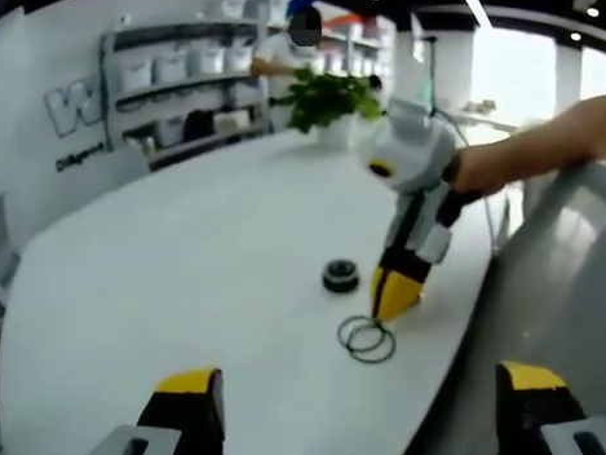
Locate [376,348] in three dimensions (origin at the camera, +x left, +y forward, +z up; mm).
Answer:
(-63, 223, -109)

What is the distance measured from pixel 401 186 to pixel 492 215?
309 mm

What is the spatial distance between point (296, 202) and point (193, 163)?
708 mm

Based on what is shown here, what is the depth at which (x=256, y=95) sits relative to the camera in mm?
2959

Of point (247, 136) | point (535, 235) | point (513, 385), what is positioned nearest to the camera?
point (513, 385)

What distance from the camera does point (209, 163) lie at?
39.22 inches

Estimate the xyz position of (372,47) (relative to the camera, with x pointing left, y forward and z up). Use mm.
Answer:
(-951, 3551, 2859)

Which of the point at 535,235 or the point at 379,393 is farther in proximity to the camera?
the point at 535,235

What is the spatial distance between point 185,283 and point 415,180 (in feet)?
1.015

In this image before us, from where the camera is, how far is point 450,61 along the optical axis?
3985mm

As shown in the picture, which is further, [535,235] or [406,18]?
[406,18]

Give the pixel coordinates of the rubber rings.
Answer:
(367, 339)

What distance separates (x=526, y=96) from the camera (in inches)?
125.39

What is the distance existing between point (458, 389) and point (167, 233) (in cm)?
52.3

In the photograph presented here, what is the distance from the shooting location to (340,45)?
3243 millimetres

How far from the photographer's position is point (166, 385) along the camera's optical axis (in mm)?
85

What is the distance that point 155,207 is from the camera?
2.111ft

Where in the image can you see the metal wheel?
[341,275]

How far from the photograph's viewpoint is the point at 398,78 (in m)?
4.609
